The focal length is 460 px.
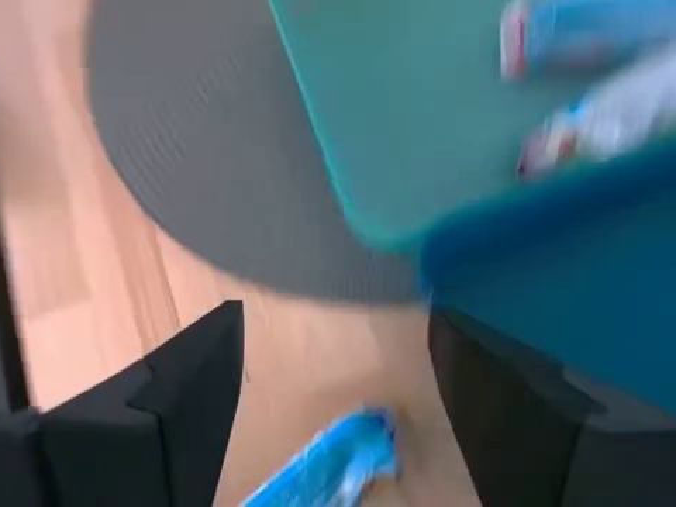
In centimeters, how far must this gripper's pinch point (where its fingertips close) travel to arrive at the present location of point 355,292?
12.8

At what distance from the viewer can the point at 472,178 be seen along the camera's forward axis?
243 millimetres

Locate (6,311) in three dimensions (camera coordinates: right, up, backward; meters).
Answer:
(-0.204, -0.036, -0.260)

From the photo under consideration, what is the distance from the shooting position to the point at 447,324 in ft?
0.327

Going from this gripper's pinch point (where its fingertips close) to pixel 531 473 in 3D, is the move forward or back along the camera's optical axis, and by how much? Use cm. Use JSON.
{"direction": "back", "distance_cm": 3.7}

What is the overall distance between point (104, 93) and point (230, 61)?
0.289 feet

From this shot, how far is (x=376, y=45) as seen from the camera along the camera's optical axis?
268 millimetres

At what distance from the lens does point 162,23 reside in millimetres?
292

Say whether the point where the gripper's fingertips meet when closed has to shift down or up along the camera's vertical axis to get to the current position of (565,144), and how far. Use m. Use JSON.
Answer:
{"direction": "up", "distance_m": 0.067}

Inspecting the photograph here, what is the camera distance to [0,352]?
249 mm

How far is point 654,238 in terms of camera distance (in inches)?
8.81

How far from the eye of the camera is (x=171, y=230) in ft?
0.848

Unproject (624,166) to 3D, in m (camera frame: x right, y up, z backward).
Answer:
(0.111, 0.034, -0.186)

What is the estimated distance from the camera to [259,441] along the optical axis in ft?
0.749

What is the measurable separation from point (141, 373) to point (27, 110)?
1.045 ft

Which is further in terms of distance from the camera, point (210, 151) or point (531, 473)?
point (210, 151)

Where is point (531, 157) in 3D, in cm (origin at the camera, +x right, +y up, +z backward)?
(9.2, 4.6, -22.5)

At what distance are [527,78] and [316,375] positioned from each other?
0.195m

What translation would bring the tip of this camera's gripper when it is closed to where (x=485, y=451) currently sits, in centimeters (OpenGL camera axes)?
(2.6, -1.9, 2.4)

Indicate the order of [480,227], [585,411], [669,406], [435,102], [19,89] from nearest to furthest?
1. [585,411]
2. [480,227]
3. [669,406]
4. [435,102]
5. [19,89]

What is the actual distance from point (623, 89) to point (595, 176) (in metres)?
0.068

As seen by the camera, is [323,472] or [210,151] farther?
[210,151]

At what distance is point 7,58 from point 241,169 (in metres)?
0.214

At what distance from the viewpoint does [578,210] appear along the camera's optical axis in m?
0.220

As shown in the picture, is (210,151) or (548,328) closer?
(548,328)

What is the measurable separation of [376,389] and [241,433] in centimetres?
7.3

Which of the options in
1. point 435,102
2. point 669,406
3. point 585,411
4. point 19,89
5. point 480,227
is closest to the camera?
point 585,411
